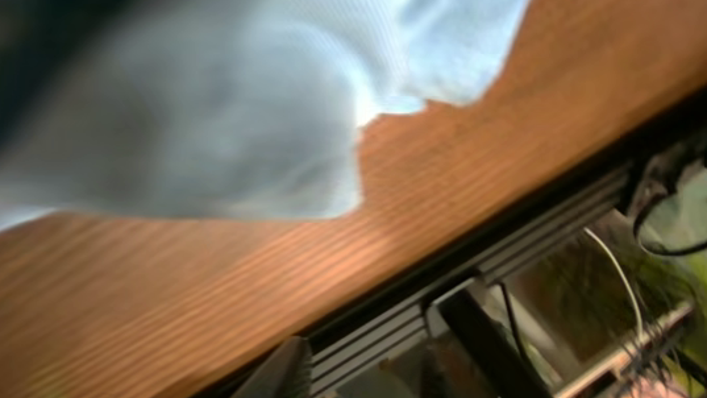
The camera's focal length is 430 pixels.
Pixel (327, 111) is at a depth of 157 millimetres.
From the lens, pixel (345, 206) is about 202 millimetres away.
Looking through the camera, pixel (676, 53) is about 253 millimetres away.
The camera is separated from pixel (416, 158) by 206 millimetres.
